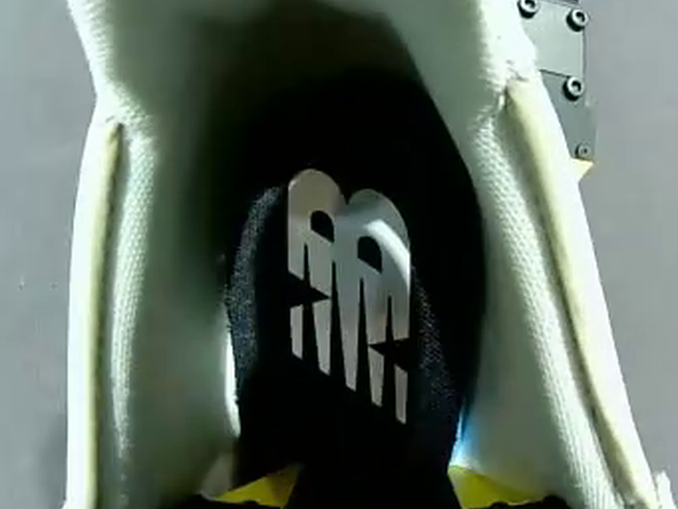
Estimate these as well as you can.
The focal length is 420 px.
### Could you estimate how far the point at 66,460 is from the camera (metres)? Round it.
Somewhere near 0.13 metres.

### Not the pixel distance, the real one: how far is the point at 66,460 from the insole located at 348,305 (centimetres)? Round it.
About 14 centimetres apart.

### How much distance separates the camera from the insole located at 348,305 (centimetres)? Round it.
Roughly 10 centimetres from the viewpoint.

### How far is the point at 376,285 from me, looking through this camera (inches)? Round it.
The point at 376,285 sits about 4 inches away.

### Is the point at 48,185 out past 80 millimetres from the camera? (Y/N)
Y

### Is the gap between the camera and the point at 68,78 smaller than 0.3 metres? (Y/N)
Y

